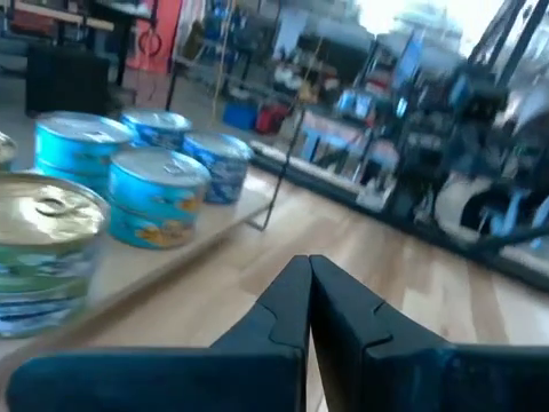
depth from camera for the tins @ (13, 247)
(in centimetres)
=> Roughly 18 centimetres.
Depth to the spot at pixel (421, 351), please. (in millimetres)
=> Roughly 42 millimetres.
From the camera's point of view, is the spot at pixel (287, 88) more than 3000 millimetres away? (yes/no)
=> Yes.
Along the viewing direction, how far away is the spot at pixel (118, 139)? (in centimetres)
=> Roughly 36 centimetres.
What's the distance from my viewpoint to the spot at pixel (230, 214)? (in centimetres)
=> Roughly 44 centimetres.
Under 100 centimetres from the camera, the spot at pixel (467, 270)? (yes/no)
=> Yes.
